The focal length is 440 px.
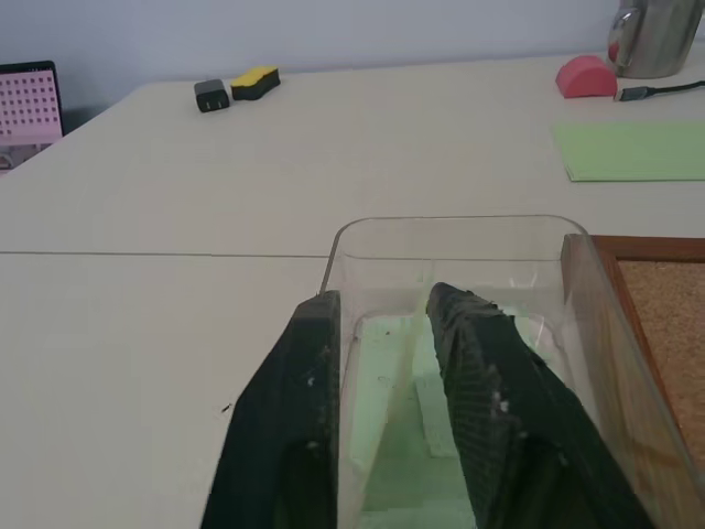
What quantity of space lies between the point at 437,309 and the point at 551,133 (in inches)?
14.58

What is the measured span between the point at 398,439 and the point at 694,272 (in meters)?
0.18

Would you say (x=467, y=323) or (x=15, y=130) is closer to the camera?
(x=467, y=323)

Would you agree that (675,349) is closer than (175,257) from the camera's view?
Yes

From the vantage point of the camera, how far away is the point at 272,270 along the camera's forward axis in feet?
0.93

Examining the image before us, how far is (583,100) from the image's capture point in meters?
0.45

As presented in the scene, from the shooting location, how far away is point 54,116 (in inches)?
26.50

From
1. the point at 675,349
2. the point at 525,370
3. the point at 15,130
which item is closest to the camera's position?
the point at 525,370

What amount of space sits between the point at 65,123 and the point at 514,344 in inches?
34.97

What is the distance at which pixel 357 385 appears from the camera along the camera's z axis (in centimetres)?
20.8

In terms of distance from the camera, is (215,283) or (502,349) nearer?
(502,349)

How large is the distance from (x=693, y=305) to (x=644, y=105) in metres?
0.30

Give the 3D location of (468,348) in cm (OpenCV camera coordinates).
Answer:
(1.9, 1.4, 7.2)

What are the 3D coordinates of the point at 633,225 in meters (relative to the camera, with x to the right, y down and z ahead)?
(0.176, -0.026, 0.269)

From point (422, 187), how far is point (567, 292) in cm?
14.7

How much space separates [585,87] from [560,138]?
3.99 inches

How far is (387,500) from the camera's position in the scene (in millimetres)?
157

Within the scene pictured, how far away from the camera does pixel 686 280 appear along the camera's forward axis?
22.4 centimetres

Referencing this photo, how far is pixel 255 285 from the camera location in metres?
0.27

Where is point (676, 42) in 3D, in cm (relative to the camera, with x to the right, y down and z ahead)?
(32.9, -22.8, 43.5)

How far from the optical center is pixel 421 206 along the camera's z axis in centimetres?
32.3

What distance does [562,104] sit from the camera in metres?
0.44

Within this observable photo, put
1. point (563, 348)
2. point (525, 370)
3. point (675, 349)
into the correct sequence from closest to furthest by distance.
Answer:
point (525, 370)
point (675, 349)
point (563, 348)
